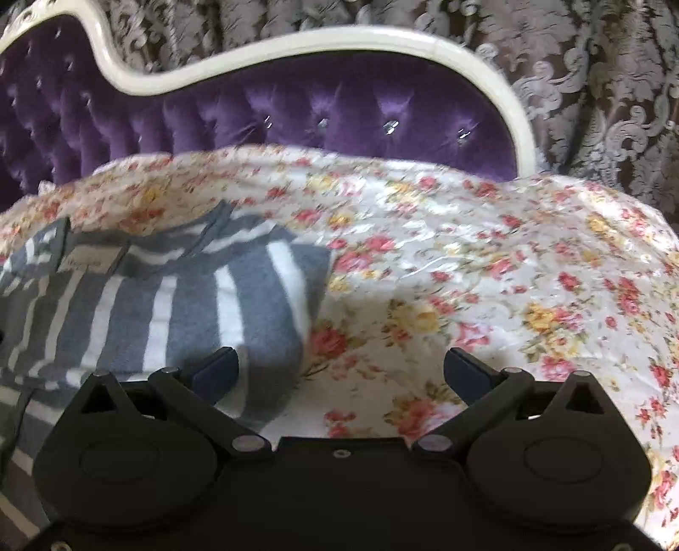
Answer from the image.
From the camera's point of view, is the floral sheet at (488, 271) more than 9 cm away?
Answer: yes
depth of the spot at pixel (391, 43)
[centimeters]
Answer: Approximately 33.8 cm.
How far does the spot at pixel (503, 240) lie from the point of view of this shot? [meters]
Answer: 0.246 m, roughly.
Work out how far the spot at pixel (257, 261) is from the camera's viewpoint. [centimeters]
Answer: It's 18.4 cm away.
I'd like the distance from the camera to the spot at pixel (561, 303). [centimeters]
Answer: Somewhere near 18.4 cm.
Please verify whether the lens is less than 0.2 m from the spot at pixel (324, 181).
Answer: no
